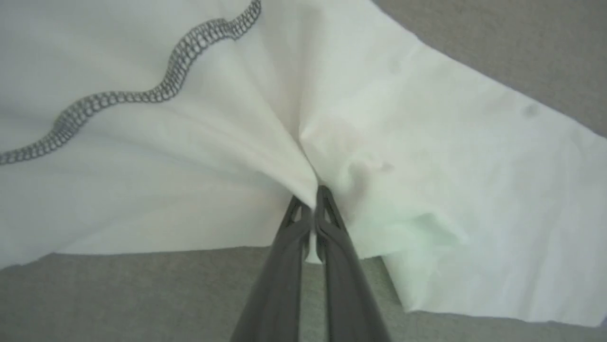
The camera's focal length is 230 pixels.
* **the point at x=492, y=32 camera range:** 12.4 centimeters
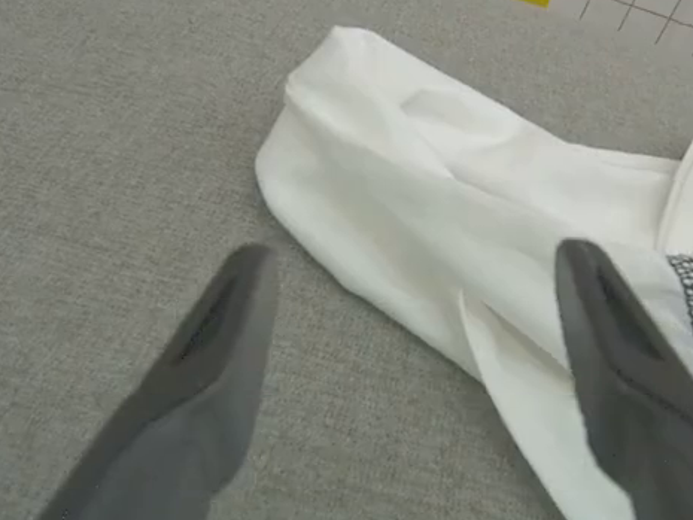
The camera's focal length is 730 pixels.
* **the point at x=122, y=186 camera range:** 22.7 centimeters
